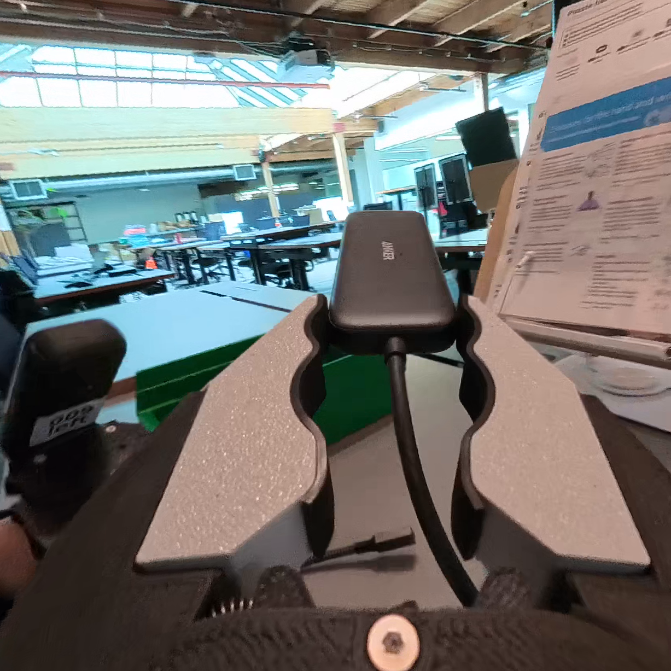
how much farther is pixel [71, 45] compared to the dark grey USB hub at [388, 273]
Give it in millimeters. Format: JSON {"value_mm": 4593}
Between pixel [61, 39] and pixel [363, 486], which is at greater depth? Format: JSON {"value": "pixel [61, 39]"}
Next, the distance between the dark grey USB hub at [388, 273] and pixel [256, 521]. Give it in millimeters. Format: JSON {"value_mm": 99}
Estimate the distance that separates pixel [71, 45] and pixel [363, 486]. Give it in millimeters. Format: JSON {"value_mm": 5813}
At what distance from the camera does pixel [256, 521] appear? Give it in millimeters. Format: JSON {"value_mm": 69}
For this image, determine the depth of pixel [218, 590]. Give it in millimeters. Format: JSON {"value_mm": 63}
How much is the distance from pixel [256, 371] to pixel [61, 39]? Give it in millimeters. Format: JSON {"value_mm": 5957}
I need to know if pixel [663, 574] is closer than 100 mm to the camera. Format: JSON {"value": true}
